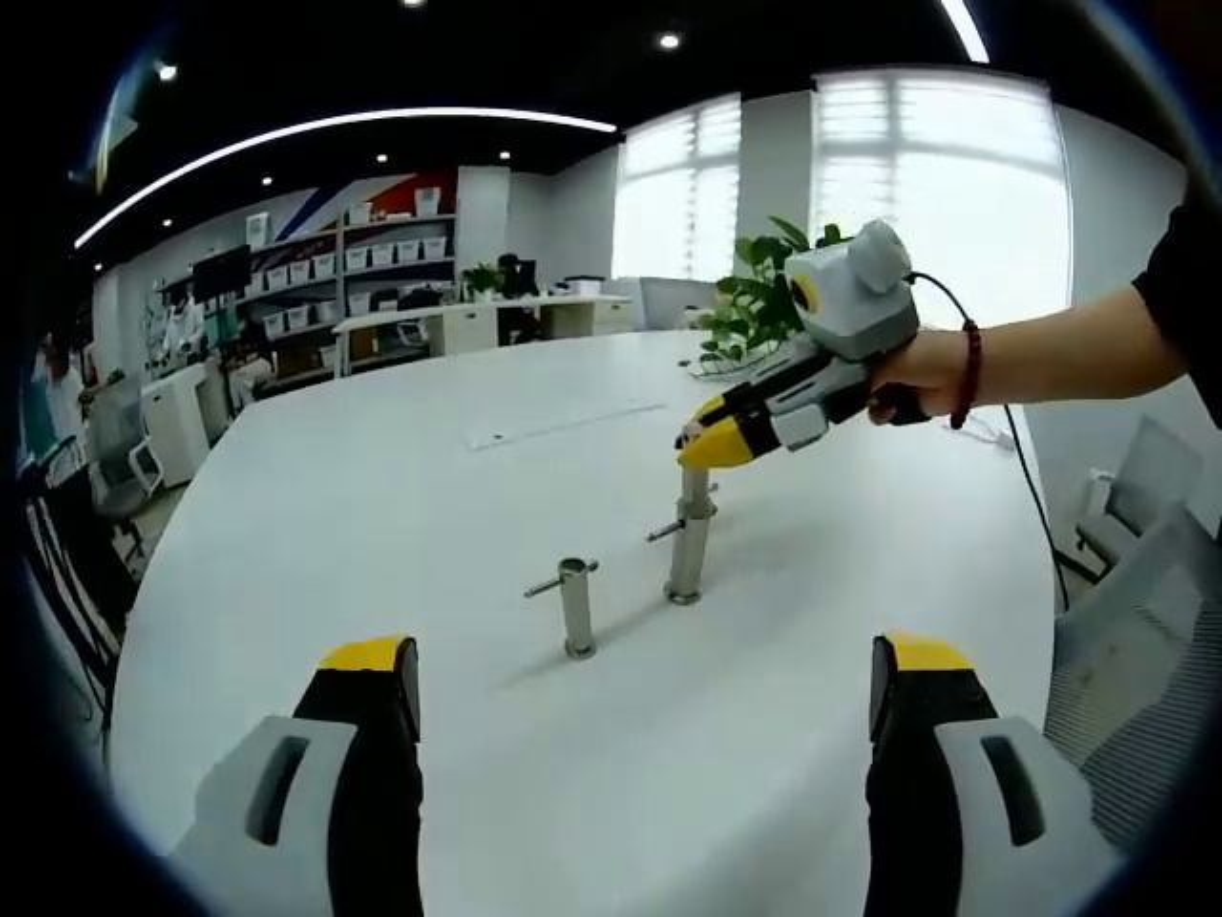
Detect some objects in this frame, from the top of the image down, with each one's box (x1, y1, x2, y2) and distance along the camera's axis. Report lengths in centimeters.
white window blind: [613, 96, 741, 281], 327.6 cm
white storage bin: [414, 187, 441, 216], 383.1 cm
white storage bin: [395, 239, 420, 264], 392.9 cm
white storage bin: [346, 246, 369, 271], 353.6 cm
green potted plant: [462, 264, 504, 302], 298.6 cm
white desk: [334, 294, 632, 378], 344.4 cm
white storage bin: [315, 300, 342, 325], 355.4 cm

